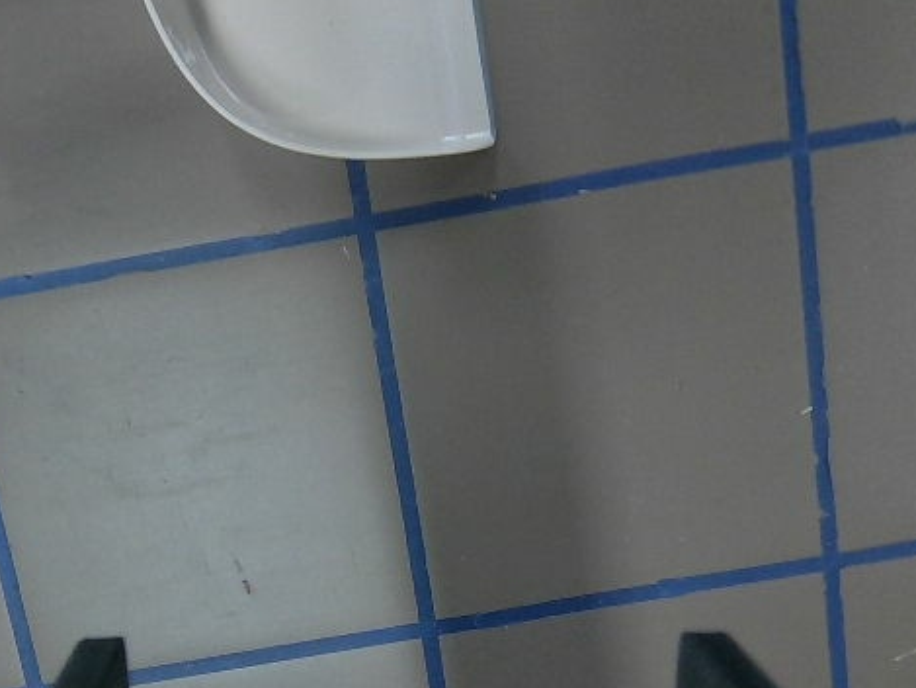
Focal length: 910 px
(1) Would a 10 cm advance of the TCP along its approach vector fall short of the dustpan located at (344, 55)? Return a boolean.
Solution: true
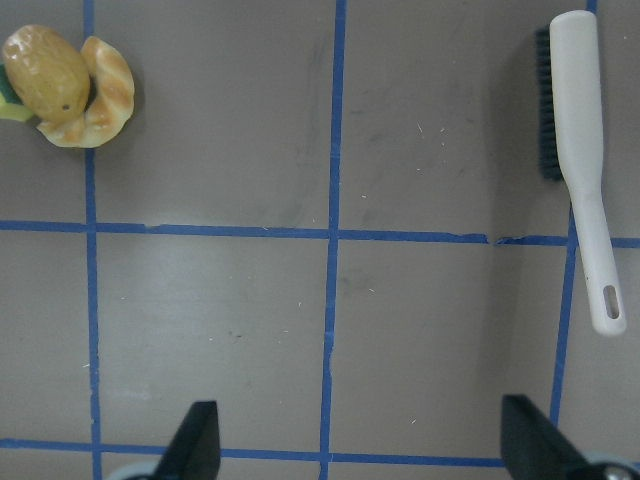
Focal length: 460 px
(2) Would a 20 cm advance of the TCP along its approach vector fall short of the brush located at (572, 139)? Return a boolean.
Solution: true
